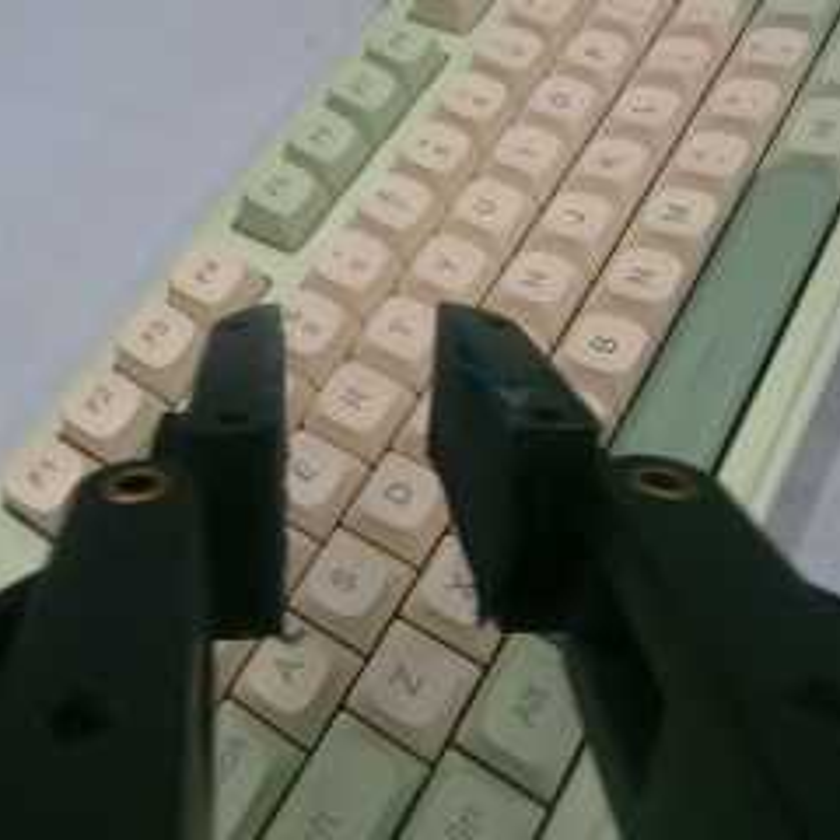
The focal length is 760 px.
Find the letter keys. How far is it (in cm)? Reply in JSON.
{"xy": [372, 397], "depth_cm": 15.5}
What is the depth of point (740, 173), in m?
0.165
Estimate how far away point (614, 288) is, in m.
0.157
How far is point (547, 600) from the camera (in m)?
0.087
